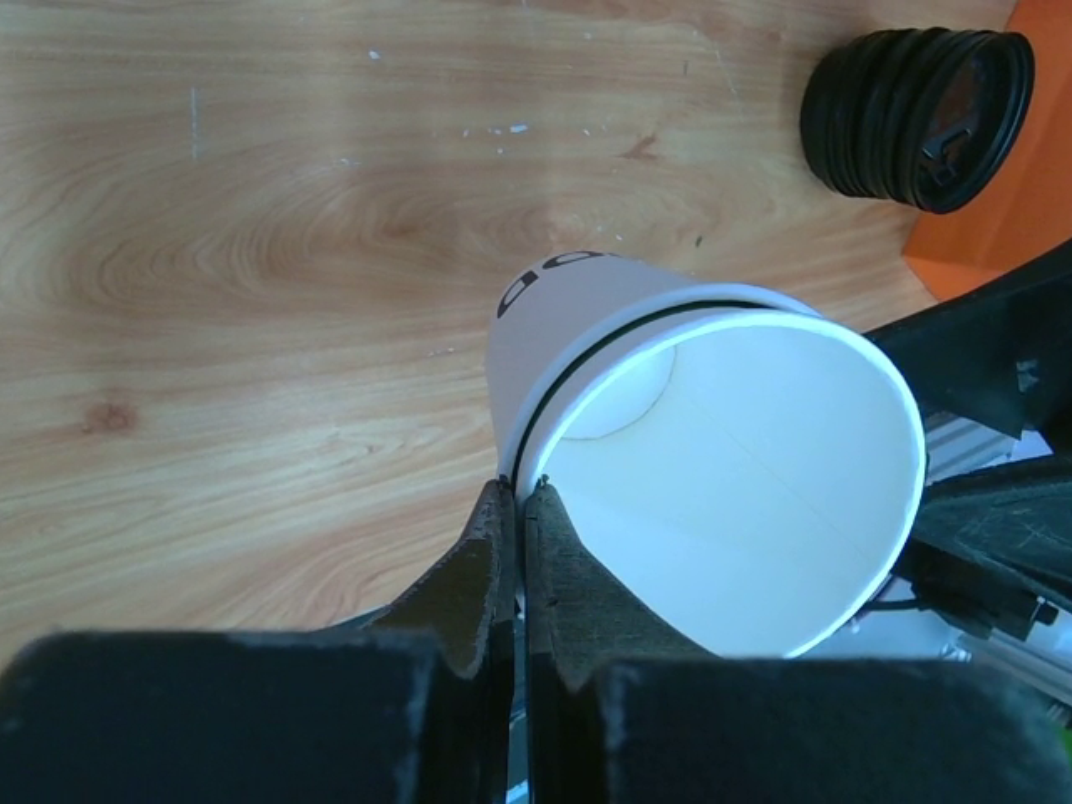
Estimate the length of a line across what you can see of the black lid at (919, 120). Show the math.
Real size ≈ 12.3 cm
Edges: (799, 116), (1022, 124)
Size in pixels = √((1022 - 799)² + (124 - 116)²) = 223 px
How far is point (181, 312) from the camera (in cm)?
25.4
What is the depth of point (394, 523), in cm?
33.2
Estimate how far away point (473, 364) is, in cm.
33.3
